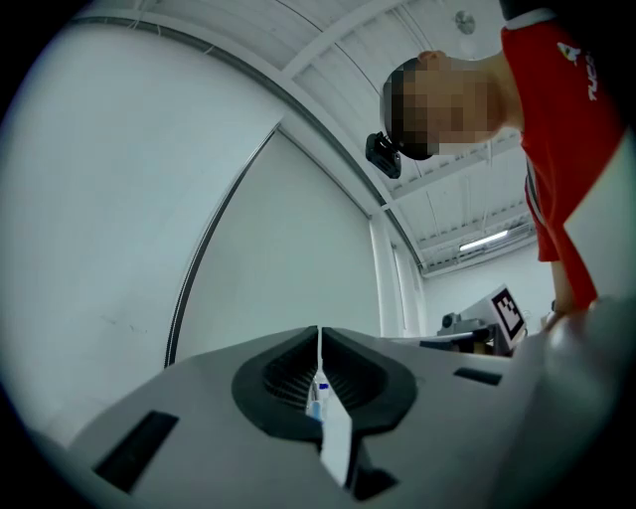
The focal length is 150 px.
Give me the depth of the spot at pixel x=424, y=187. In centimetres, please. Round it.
166 centimetres
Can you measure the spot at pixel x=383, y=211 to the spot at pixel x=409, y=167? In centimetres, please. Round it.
69 centimetres
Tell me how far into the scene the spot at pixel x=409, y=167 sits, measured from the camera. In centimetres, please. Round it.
159 centimetres
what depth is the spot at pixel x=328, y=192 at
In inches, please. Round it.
52 inches
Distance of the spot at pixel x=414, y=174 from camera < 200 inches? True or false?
true
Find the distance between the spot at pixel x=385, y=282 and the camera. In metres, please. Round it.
1.52 metres
